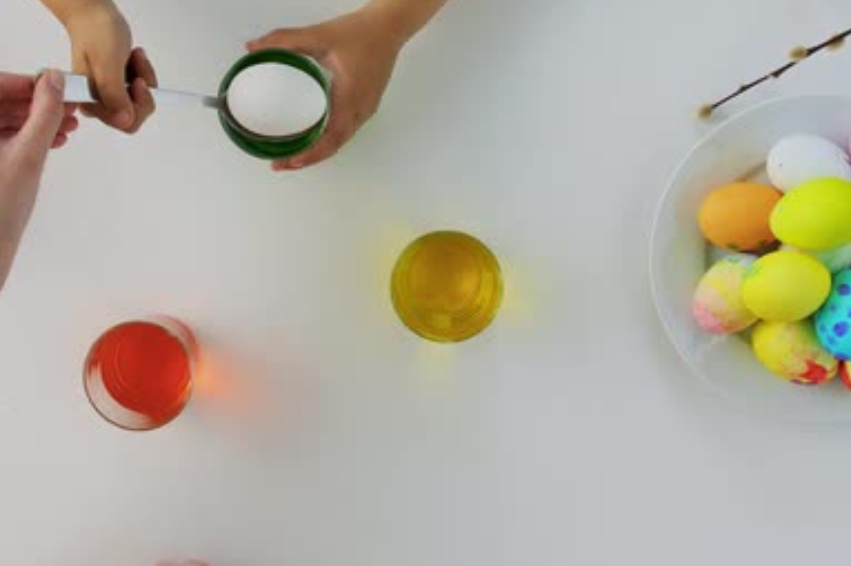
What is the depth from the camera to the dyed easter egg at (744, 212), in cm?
72.9
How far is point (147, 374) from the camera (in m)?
0.762
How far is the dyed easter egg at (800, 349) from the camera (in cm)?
71.3
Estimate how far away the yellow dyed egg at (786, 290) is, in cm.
68.8
